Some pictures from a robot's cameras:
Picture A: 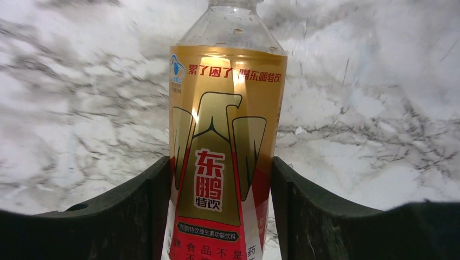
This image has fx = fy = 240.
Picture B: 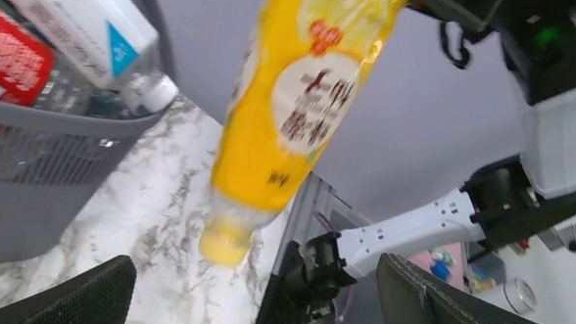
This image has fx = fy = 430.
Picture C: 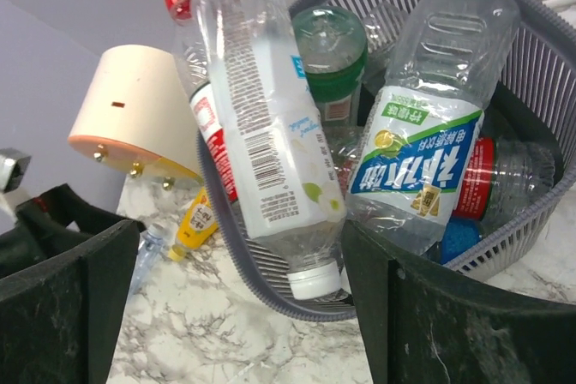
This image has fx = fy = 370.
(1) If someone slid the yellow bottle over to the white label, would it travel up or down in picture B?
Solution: down
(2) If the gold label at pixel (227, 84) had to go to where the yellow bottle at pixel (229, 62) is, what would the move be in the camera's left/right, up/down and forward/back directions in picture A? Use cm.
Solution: right 0.1 cm; up 1.0 cm; back 0.2 cm
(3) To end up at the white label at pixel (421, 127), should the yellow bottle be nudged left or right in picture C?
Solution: right
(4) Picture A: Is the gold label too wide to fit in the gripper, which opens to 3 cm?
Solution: yes
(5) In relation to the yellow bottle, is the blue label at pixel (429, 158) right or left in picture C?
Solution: right
